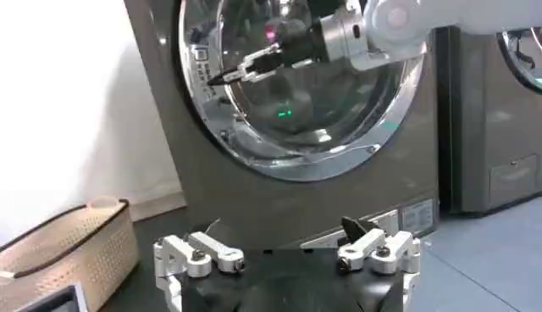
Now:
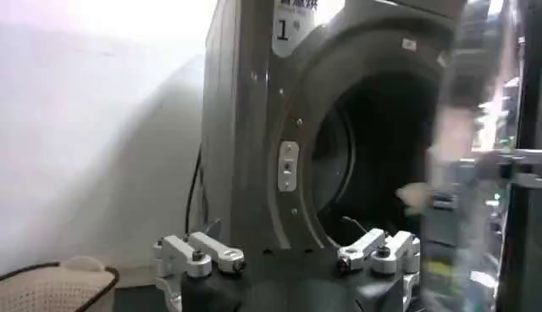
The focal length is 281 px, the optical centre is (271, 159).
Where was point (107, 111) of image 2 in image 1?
[81, 74]
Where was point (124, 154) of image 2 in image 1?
[112, 109]
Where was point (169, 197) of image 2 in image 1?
[164, 138]
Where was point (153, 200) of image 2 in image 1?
[151, 143]
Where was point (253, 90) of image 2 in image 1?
[141, 19]
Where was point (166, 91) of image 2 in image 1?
[127, 41]
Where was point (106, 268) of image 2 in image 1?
[119, 200]
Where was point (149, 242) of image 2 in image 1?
[159, 178]
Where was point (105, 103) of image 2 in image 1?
[76, 66]
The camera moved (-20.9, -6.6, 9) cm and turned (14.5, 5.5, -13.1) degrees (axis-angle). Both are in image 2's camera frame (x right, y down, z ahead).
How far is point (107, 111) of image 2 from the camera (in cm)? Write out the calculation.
Match in image 1: (81, 74)
Lens distortion: small
Corrected for the turn = (81, 74) rotated by (-14.5, -5.5, 13.1) degrees = (70, 101)
Parallax in x = 70 - 107 = -37 px
Pixels from centre = 70 - 271 = -201 px
Depth = (focal length * move right - pixels from centre * move ahead) / parallax = (281 * (-20.9) - (-201) * 9) / (-37) = (-5872.9 - (-1809)) / (-37) = -4063.9 / (-37) = 109.8 cm
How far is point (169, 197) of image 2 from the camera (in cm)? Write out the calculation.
Match in image 1: (164, 138)
Lens distortion: small
Corrected for the turn = (164, 138) rotated by (-14.5, -5.5, 13.1) degrees = (131, 181)
Parallax in x = 131 - 169 = -38 px
Pixels from centre = 131 - 271 = -140 px
Depth = (focal length * move right - pixels from centre * move ahead) / parallax = (281 * (-20.9) - (-140) * 9) / (-38) = (-5872.9 - (-1260)) / (-38) = -4612.9 / (-38) = 121.4 cm
